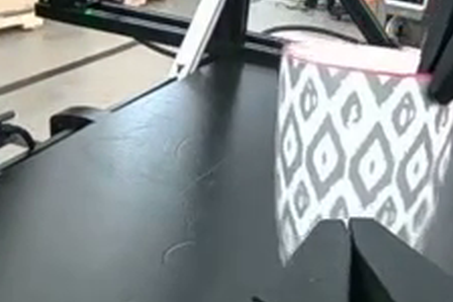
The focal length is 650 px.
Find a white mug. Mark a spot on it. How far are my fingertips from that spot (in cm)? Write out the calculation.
Where the fingertips would meet: at (344, 240), depth ≈ 10.9 cm
White mug: at (365, 130), depth ≈ 27.5 cm
Ahead = object depth - fingertip depth = 27.5 - 10.9 = 16.6 cm
Right of the fingertips ≈ 2.5 cm
Down from the fingertips ≈ -1.8 cm
Distance = √(ahead² + right² + down²) = √(16.6² + 2.5² + (-1.8)²) = 16.9 cm
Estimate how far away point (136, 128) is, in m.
0.565
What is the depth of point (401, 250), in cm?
8.9
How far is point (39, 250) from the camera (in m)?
0.392
